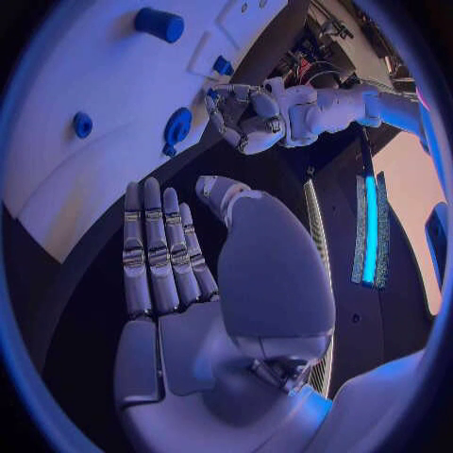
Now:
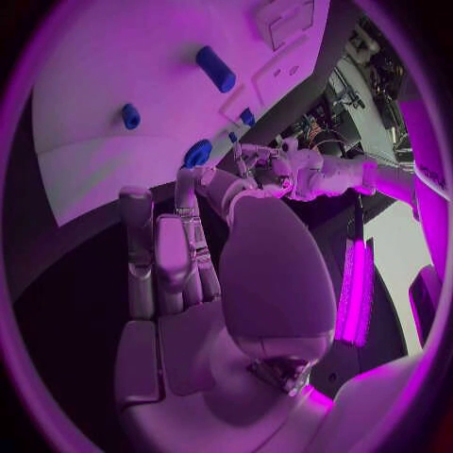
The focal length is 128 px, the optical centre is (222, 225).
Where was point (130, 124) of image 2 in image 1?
[83, 132]
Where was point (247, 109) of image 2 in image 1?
[220, 58]
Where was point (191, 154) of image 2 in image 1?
[169, 128]
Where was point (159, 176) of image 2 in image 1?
[143, 165]
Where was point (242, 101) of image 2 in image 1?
[210, 50]
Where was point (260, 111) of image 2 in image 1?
[236, 56]
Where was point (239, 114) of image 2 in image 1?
[211, 66]
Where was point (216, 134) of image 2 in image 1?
[192, 98]
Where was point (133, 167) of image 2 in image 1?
[110, 170]
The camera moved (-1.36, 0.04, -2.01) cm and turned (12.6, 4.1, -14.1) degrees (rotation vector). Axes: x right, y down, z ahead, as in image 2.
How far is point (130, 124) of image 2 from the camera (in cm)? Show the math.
In image 1: (83, 132)
Lens distortion: too large to triangulate
Estimated depth ≈ 7.1 cm
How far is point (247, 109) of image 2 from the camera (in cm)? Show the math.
In image 1: (220, 58)
Lens distortion: too large to triangulate
Estimated depth ≈ 19.4 cm
